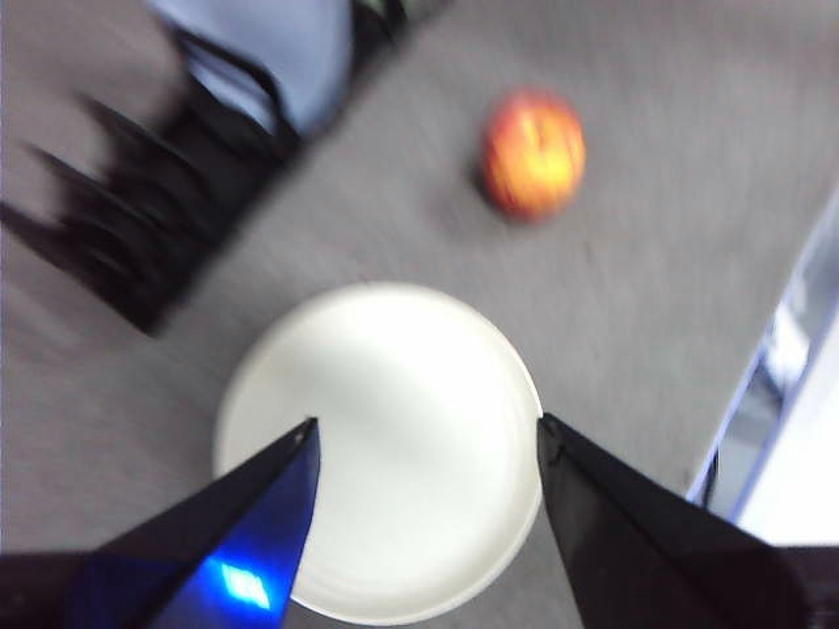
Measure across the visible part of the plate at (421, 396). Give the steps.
Actual size ≈ 22.4 cm
Edges: (301, 307), (477, 592)
Size in pixels = √((477 - 301)² + (592 - 307)²) = 335 px
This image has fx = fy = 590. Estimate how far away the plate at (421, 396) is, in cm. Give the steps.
Depth = focal length · actual size / size in pixels = 590 · 22.4 / 335 = 39.5 cm
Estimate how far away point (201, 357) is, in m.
0.430
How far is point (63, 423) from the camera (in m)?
0.414
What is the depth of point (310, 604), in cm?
34.2
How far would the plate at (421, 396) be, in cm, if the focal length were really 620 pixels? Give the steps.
Depth = focal length · actual size / size in pixels = 620 · 22.4 / 335 = 41.5 cm
